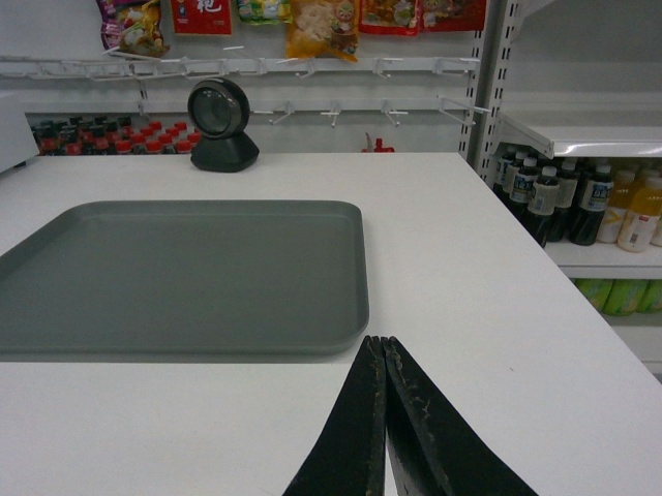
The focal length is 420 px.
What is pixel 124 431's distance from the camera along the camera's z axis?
249mm

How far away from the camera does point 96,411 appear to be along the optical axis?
26.2 cm

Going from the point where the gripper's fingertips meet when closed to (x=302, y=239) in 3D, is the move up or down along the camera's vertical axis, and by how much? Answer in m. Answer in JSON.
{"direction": "up", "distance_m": 0.041}

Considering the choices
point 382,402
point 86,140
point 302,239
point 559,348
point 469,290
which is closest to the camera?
point 382,402

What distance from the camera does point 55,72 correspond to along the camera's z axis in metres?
1.058

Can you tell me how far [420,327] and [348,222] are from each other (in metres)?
0.190

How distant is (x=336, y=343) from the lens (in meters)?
0.295

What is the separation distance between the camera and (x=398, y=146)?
118.4 centimetres

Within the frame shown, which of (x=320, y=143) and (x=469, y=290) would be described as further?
(x=320, y=143)

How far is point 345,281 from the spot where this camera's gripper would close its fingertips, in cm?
28.2

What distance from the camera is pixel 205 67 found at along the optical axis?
1055 millimetres

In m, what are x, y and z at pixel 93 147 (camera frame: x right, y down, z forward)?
(-0.596, -0.266, 1.004)

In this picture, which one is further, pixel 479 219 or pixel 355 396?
pixel 479 219

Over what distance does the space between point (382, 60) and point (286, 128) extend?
311mm

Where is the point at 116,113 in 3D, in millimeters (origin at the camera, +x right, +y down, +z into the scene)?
(-603, -389, 1120)

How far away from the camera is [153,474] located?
225 mm

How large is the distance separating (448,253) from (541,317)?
4.68 inches

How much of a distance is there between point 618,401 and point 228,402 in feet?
0.832

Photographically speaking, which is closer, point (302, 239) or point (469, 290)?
point (469, 290)

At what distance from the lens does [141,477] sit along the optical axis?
0.734 feet

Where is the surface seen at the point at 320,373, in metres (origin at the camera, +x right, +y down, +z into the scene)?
(-0.013, 0.082, 0.287)

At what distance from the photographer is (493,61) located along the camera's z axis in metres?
1.087

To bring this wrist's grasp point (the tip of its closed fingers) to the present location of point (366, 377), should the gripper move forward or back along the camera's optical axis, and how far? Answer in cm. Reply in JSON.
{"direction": "back", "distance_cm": 1.9}

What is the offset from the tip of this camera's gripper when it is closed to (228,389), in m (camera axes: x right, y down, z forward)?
(-0.083, 0.066, 0.175)

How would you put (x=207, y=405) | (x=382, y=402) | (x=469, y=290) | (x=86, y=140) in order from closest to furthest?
(x=382, y=402) → (x=207, y=405) → (x=469, y=290) → (x=86, y=140)

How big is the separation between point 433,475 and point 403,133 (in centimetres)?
118.1

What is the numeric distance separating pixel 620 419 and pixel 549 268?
0.593ft
